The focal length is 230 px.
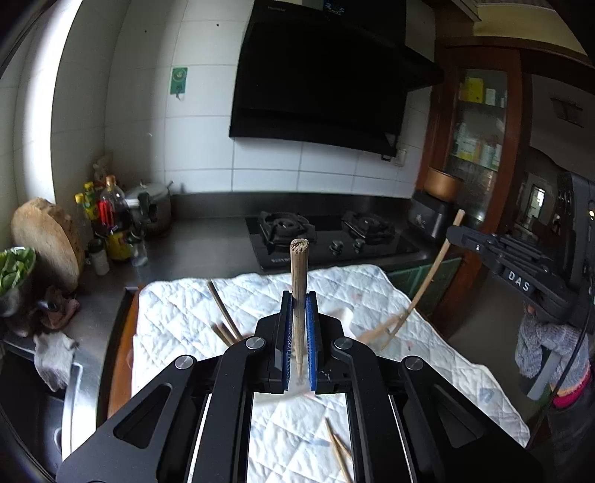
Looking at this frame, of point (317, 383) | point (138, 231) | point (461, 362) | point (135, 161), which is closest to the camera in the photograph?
point (317, 383)

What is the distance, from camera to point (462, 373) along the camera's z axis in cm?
36.2

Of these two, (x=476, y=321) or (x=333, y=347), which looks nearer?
(x=333, y=347)

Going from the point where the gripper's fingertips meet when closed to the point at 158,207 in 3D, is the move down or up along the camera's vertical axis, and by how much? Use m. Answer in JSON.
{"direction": "up", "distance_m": 0.161}

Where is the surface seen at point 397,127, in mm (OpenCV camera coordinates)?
(530, -615, 1063)

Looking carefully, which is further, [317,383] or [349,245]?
[349,245]

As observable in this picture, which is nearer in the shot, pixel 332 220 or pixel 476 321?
pixel 332 220

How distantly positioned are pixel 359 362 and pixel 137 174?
1130 millimetres

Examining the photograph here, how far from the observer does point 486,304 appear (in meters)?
1.251

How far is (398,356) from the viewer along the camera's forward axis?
0.433 meters

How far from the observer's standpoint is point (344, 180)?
3.958ft

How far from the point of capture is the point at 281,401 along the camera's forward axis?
323mm

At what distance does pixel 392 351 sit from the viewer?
44.5 cm

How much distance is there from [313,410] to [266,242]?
655mm

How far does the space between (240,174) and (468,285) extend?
4.516ft

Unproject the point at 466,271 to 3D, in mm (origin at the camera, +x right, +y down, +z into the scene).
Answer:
(955, 178, 1054)

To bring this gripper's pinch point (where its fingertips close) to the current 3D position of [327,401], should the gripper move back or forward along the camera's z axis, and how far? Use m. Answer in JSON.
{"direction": "forward", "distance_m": 0.202}

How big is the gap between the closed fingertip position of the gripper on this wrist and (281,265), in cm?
62.7

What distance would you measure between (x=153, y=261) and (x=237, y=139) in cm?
63.1

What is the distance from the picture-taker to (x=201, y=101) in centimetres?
79.2

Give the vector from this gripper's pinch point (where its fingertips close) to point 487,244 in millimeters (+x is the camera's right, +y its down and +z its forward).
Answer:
(160, -31, 17)

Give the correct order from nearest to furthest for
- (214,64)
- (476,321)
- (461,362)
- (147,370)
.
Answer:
1. (147,370)
2. (461,362)
3. (214,64)
4. (476,321)

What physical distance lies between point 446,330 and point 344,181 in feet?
3.846

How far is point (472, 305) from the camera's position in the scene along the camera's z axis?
1.209 metres

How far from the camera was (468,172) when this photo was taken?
1058mm

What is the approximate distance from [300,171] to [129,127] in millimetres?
868

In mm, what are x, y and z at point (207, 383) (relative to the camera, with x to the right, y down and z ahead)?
(-32, 50, 64)
